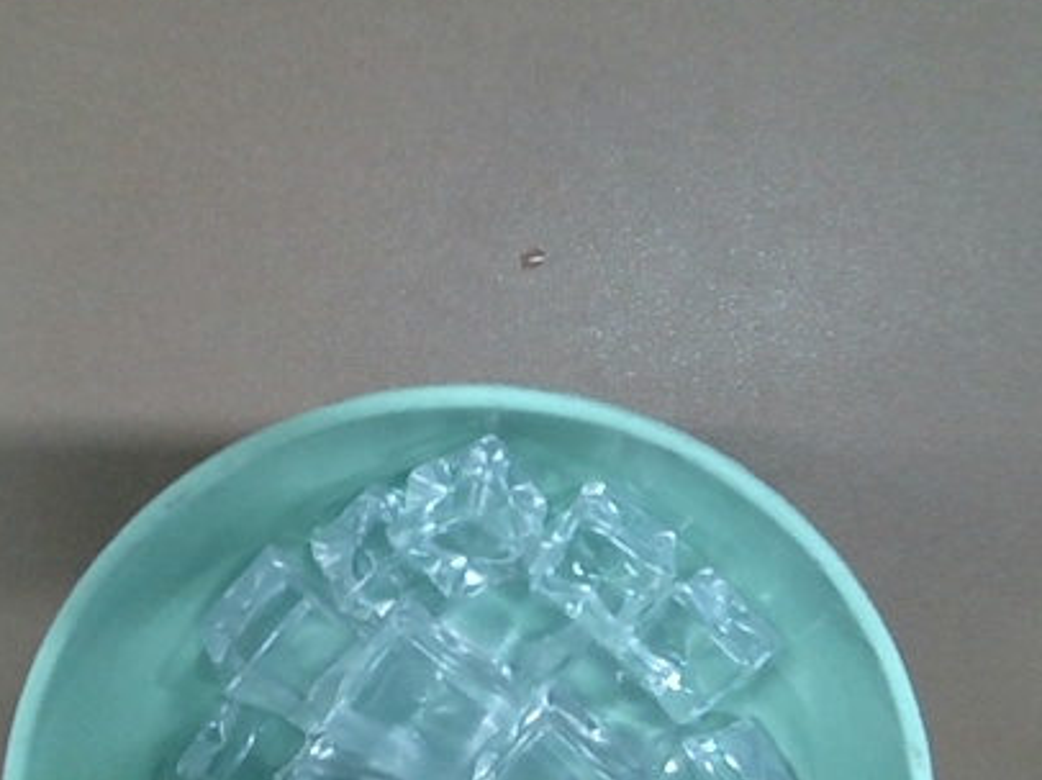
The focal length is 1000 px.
Camera distance of the ice seen at <470, 522> in cm? Answer in a sentence. The camera sees the ice seen at <470, 522> at a depth of 16.1 cm.
check: width of the ice seen at <470, 522> < 5.4 cm? Write 1 for yes and 0 for no. 1
So how far away from us is the pale green bowl seen at <111, 706> in this picture in cm? Answer in a sentence. Relative to the camera, the pale green bowl seen at <111, 706> sits at a depth of 15.7 cm.
